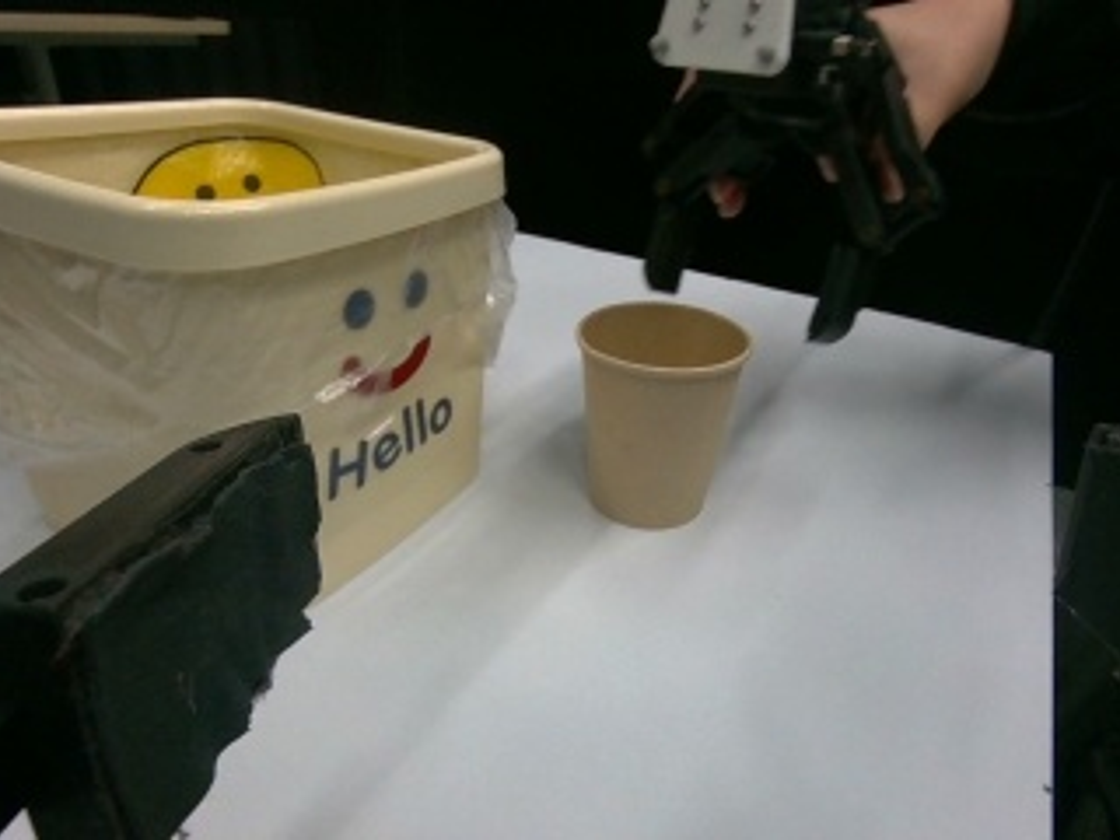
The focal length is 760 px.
Query: in this photo, which way does the cup have to slide to end up at the thin plastic liner: right or left?
Result: Left
Query: To reach the tub at (204, 299), does the cup need to go left or right, judging by the image?
Result: Left
Query: With the gripper camera view in mind, would the cup be narrower than 1 in? Yes or no?
Result: No
